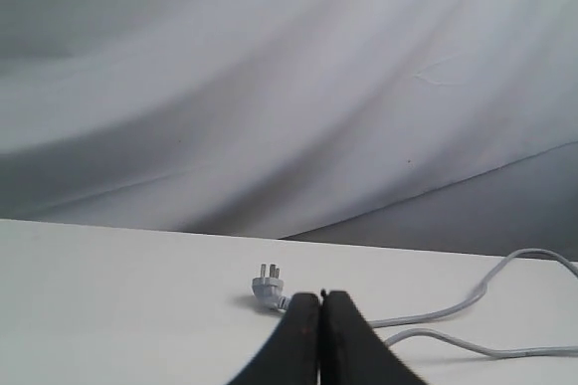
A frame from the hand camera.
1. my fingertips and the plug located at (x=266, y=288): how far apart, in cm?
41.7 cm.
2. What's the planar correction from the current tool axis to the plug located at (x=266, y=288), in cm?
Left: 5.6 cm, then down: 18.6 cm.
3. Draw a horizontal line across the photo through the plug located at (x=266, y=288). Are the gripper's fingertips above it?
No.
